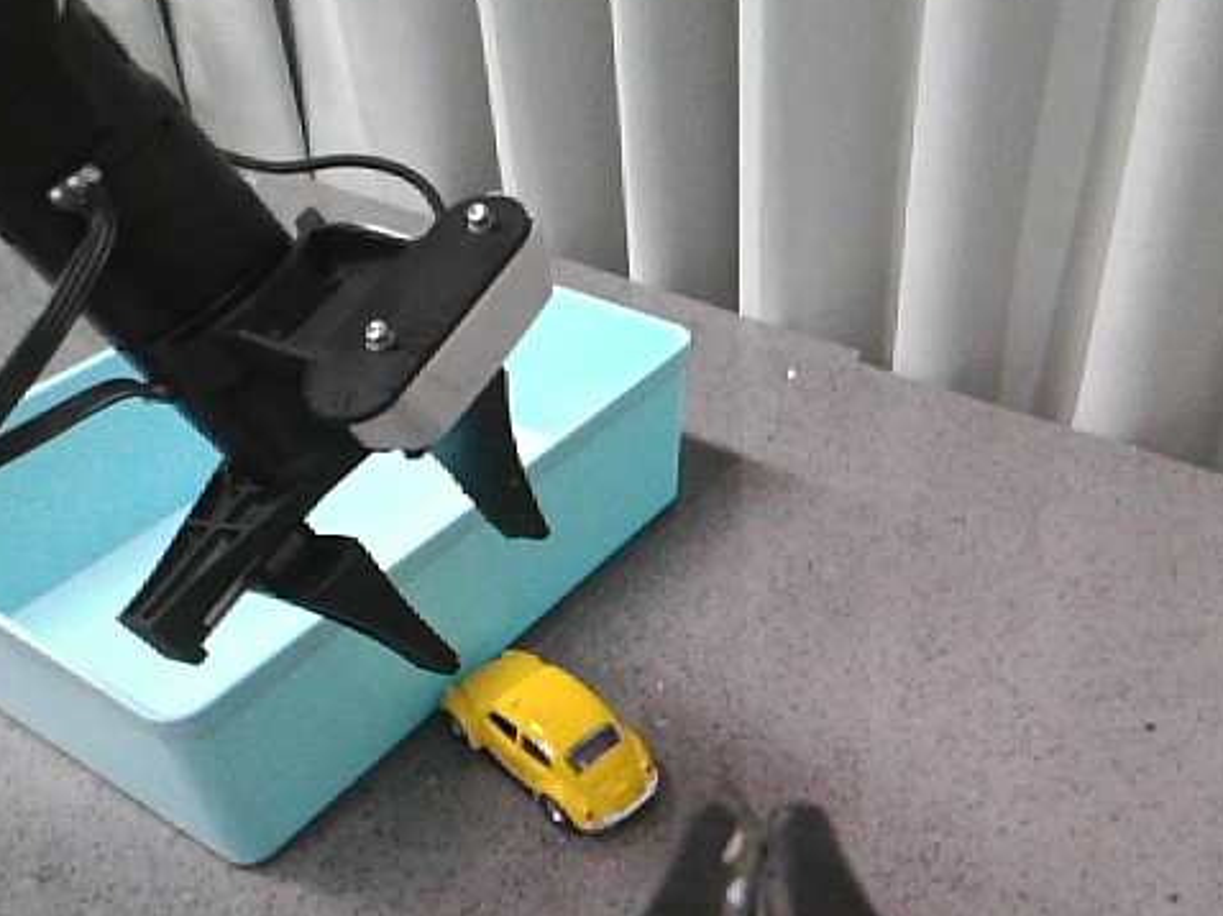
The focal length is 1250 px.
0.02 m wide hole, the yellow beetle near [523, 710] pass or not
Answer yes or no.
No

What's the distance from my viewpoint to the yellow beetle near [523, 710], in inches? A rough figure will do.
21 in

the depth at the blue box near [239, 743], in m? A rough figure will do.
0.46 m

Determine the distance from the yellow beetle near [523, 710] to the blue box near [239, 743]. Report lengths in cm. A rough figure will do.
11 cm

